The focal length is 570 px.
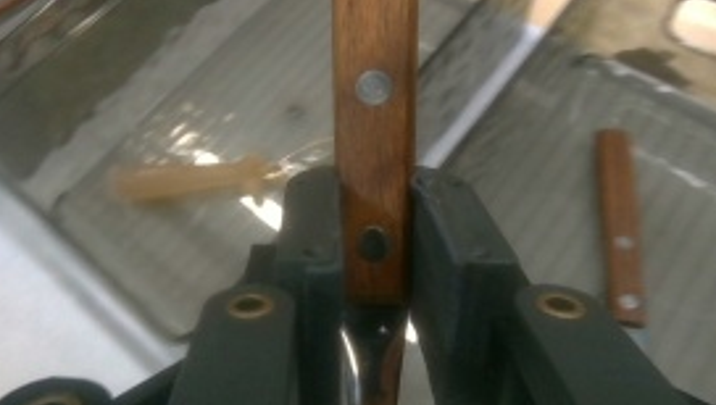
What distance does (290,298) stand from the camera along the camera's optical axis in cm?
6.8

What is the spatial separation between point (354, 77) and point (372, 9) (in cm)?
1.0

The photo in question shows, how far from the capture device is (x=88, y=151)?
1.056 feet

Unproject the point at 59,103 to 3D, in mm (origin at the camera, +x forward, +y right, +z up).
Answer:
(283, -154, 51)

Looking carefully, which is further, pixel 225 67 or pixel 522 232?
pixel 225 67

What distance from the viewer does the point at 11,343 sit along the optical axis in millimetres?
275

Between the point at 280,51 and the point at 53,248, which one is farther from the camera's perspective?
the point at 280,51

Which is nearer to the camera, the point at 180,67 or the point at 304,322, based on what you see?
the point at 304,322

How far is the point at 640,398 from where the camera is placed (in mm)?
55

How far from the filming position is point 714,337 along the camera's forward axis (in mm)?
257

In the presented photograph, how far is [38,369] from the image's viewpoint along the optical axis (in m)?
0.269

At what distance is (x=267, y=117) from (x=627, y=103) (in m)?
0.197

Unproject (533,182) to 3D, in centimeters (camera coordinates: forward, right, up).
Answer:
(29.5, 8.8, 1.0)

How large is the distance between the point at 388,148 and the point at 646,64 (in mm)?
281

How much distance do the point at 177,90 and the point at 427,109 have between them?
15.9cm

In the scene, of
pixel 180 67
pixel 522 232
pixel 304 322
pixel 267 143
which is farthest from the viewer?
pixel 180 67

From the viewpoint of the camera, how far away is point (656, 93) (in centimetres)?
31.4

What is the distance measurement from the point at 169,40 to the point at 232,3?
0.180 feet

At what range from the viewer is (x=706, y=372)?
25.1cm

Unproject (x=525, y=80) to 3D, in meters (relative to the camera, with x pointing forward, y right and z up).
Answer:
(0.257, 0.074, 0.055)

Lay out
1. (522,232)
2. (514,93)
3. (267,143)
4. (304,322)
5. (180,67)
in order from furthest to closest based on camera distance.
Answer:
(180,67) > (267,143) > (522,232) > (514,93) > (304,322)

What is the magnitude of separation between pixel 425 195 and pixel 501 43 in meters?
0.253

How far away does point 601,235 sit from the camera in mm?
281
